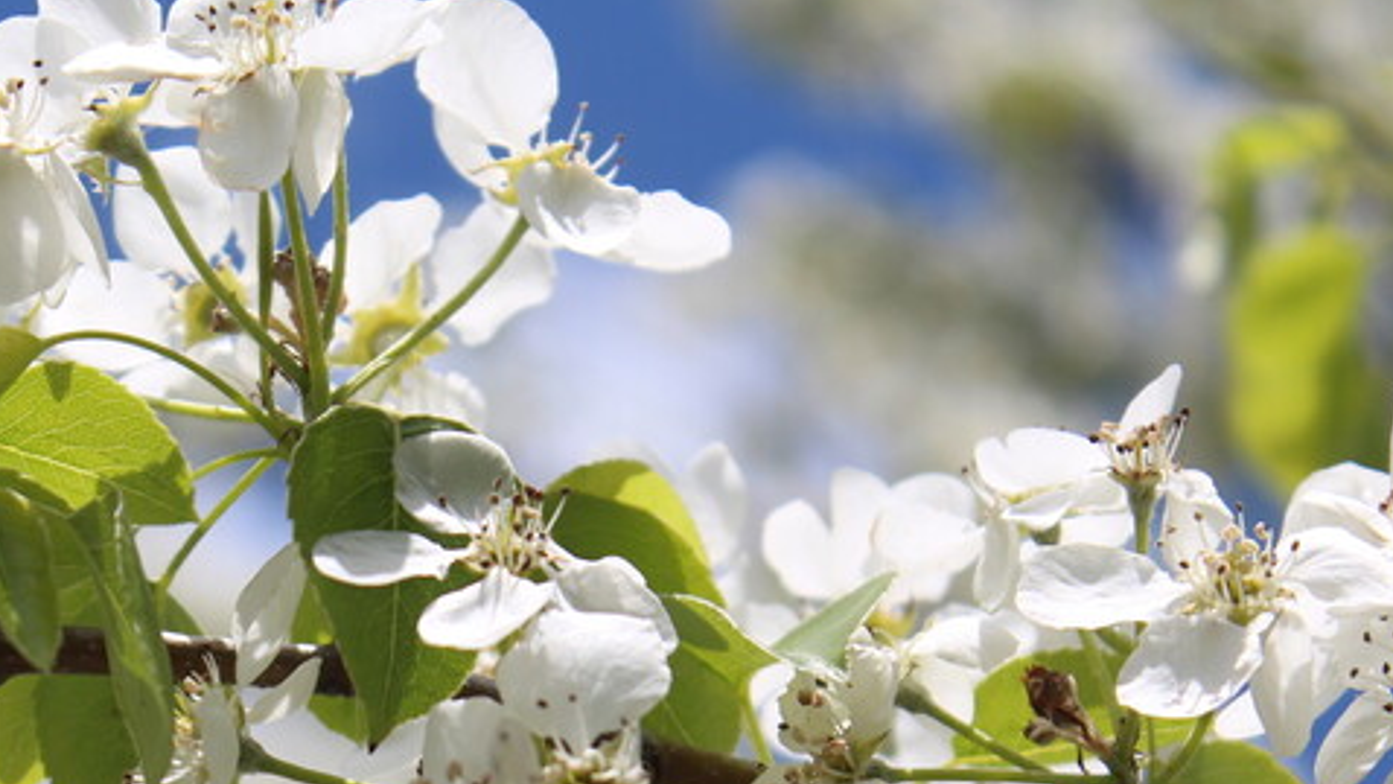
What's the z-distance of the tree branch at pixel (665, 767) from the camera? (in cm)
About 35.6 cm from the camera.
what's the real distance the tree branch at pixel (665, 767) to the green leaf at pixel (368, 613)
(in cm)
Looks like 3.7 cm.
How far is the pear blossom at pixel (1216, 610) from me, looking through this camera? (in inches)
Roughly 13.7 in.
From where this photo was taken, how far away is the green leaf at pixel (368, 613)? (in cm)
Roughly 33.7 cm from the viewpoint.
